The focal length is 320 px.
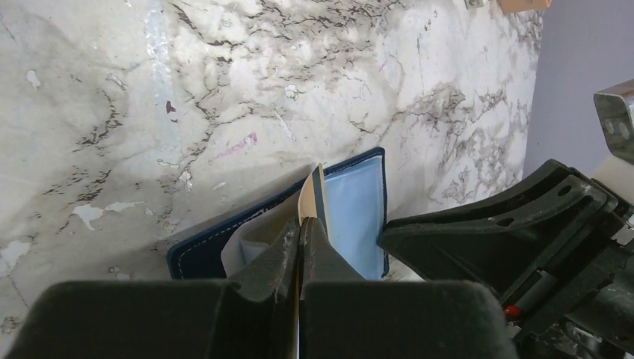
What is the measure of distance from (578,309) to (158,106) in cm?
23.3

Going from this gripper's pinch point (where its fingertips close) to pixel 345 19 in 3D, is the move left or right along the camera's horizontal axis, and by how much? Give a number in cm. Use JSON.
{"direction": "right", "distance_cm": 2.2}

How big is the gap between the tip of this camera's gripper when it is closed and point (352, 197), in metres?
0.063

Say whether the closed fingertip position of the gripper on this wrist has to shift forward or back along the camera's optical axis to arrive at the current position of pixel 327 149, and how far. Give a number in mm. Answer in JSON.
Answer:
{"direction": "forward", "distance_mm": 40}

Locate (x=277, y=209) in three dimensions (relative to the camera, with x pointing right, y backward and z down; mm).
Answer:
(-22, -165, 13)

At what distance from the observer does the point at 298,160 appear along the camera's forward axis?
17.4 centimetres

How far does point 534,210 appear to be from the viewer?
17.6cm

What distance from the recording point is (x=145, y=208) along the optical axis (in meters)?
0.122

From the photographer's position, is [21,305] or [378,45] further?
[378,45]

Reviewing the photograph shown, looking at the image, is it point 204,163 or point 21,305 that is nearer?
point 21,305

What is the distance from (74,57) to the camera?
0.099 meters

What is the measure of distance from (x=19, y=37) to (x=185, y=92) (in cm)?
4.8

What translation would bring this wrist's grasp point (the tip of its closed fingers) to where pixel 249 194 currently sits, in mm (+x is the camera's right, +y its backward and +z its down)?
(-26, -5, -13)

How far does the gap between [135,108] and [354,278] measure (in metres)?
0.096

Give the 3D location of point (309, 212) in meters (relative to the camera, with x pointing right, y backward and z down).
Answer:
(-0.005, -0.168, 0.015)

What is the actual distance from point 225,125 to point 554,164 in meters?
0.197

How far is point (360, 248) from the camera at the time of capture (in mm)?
218

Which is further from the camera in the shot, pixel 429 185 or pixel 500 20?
pixel 500 20

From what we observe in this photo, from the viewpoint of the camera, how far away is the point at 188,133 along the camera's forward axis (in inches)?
5.06

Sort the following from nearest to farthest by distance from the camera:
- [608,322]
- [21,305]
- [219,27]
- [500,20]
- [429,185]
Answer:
[21,305]
[219,27]
[608,322]
[429,185]
[500,20]

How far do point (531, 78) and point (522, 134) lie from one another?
0.288 feet

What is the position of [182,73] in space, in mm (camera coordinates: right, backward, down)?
(-53, -123, -42)

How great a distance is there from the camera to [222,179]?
5.63 inches

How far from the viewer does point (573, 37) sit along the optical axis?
1.668ft

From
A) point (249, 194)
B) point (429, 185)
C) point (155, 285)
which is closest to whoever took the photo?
point (155, 285)

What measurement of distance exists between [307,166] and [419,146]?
0.426 ft

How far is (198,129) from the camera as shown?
0.131 meters
